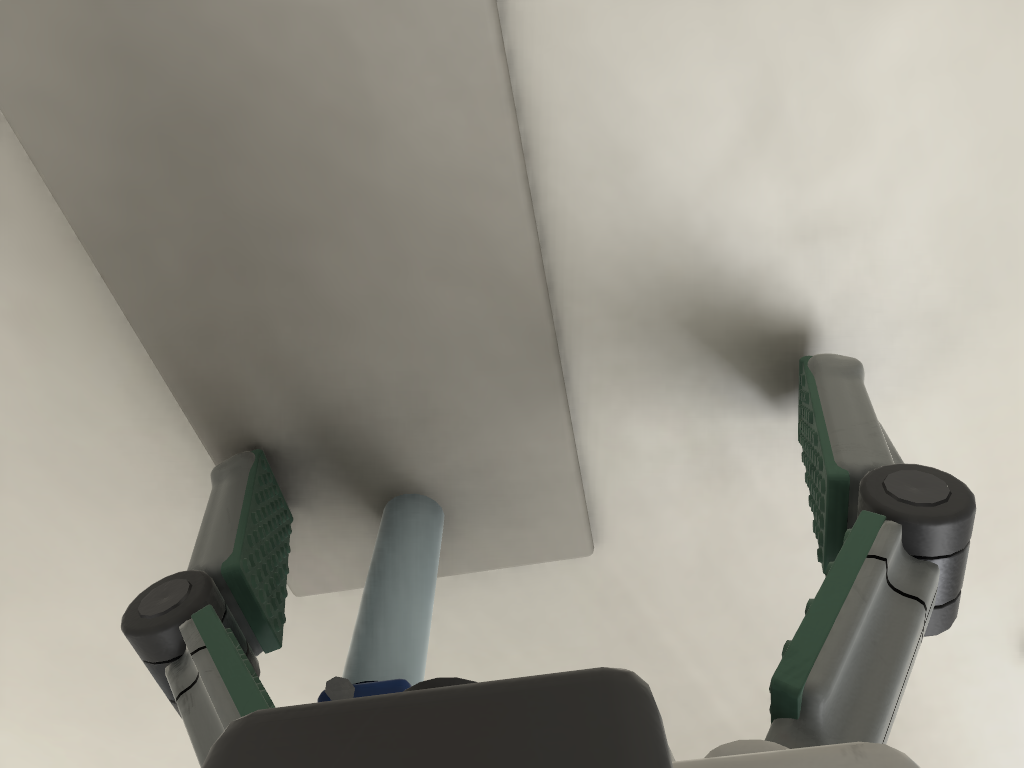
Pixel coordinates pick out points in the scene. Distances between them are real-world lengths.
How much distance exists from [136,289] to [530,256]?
0.297 ft

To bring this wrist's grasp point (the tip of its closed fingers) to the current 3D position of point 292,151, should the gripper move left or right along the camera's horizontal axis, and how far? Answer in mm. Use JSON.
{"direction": "left", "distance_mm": 49}

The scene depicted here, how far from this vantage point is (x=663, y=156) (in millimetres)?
125

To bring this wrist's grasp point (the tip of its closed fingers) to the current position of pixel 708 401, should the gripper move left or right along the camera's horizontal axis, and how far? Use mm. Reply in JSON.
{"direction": "right", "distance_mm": 49}

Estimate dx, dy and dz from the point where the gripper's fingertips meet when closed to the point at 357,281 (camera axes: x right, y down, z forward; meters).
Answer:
(-0.039, -0.039, -0.023)

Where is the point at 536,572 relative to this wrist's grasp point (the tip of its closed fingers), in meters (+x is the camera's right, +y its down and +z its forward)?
(0.004, 0.047, 0.037)

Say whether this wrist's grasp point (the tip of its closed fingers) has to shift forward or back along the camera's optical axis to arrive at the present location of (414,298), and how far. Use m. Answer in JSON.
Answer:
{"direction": "back", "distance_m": 0.021}

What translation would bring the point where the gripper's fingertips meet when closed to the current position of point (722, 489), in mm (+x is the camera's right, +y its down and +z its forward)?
(59, 16, 18)

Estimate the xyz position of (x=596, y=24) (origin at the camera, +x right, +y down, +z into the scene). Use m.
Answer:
(0.016, -0.069, 0.113)

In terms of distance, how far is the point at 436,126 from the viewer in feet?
0.385

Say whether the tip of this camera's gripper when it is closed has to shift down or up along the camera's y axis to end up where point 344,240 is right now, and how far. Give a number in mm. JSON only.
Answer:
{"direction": "up", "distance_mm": 47}

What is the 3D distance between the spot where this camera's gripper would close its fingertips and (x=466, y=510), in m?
0.032

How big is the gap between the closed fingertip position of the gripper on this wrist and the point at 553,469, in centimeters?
1.3

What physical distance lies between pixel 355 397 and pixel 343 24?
8.2 cm

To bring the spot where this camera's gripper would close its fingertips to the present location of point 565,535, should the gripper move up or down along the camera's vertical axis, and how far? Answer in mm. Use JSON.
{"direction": "down", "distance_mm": 30}

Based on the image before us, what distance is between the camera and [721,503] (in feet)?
0.586

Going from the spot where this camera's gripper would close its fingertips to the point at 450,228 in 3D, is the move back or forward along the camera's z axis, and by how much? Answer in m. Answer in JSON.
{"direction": "back", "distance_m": 0.029}

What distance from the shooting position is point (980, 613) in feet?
0.680

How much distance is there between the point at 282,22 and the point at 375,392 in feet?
0.265

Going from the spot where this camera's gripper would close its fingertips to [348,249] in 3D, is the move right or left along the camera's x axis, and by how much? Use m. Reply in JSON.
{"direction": "left", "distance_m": 0.040}
